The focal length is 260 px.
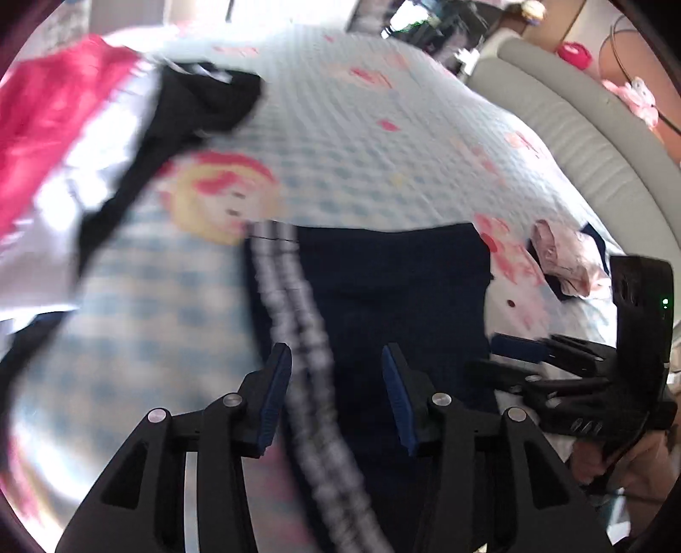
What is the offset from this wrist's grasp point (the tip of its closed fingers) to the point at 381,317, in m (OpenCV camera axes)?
(0.032, -0.011, 0.043)

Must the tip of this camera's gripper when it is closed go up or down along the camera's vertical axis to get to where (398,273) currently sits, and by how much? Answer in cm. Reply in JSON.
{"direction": "up", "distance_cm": 4.1}

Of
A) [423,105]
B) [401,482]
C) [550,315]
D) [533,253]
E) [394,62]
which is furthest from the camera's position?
[394,62]

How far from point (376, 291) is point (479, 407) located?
4.89 inches

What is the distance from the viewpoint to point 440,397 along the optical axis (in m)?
0.075

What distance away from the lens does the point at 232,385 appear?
0.122m

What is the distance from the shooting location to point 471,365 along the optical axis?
0.174 m

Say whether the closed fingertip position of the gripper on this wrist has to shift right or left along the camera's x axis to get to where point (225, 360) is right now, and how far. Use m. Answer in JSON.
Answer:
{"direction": "left", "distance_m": 0.058}

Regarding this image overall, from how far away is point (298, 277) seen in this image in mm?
175

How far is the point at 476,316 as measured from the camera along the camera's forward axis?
0.203m

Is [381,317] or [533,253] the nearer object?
[381,317]

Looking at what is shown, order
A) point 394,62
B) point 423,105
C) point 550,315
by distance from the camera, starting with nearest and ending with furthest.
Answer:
point 550,315 < point 423,105 < point 394,62

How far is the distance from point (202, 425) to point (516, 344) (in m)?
0.239

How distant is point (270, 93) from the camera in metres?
0.323

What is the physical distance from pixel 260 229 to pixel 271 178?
0.213 feet

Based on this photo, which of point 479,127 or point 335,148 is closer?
point 335,148

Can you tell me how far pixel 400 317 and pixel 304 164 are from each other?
0.175 meters

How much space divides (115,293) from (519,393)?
0.284 metres

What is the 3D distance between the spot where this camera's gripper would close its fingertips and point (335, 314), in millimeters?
37

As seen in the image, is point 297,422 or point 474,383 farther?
point 474,383

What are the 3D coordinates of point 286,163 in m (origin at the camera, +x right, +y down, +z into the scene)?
(-0.047, -0.118, 0.238)

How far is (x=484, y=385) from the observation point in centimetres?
16.7

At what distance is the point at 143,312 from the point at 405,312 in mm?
173

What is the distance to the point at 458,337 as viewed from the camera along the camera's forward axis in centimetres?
18.7

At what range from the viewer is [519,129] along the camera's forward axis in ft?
1.825

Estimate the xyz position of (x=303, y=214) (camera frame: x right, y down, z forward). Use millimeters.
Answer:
(-24, -56, 208)

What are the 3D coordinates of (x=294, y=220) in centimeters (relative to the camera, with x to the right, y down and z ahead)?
(-3.1, -4.9, 20.2)
